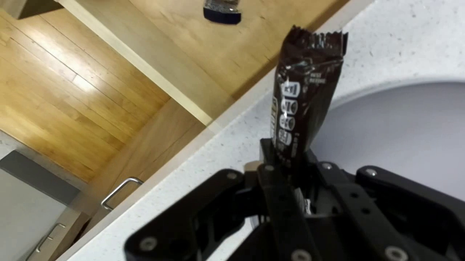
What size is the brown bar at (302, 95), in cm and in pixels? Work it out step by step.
Physical size ≈ 6.6 cm
Endpoints: (286, 165), (317, 33)
Size in pixels = √((317 - 286)² + (165 - 33)²) = 136 px
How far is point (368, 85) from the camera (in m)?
0.202
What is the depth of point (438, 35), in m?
0.179
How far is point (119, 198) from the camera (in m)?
0.508
